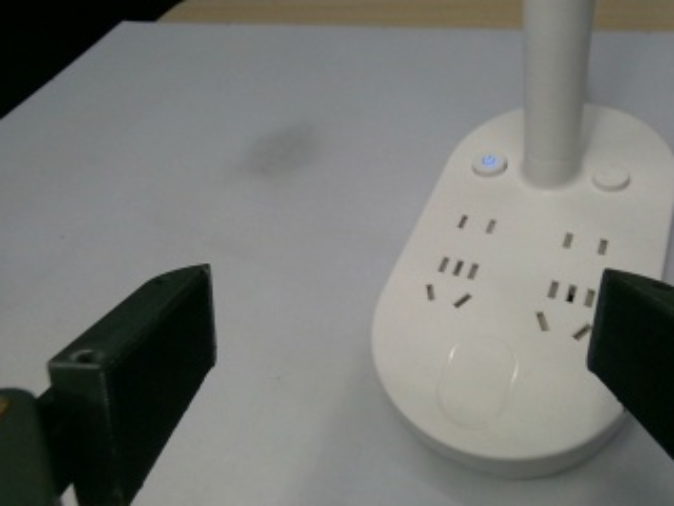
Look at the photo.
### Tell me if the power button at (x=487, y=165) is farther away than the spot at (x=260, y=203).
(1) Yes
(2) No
(2)

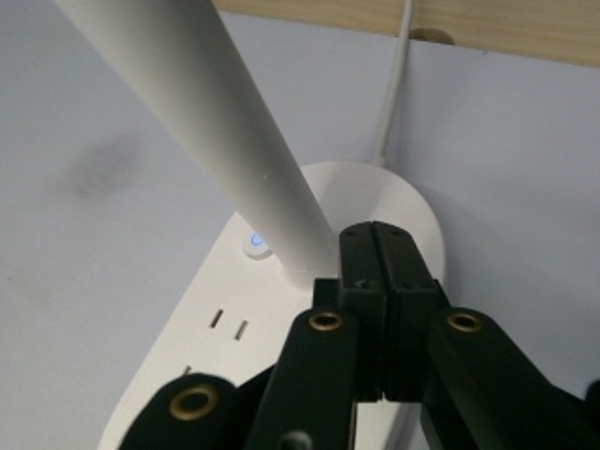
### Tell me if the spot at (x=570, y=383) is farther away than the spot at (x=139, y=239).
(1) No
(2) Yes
(1)

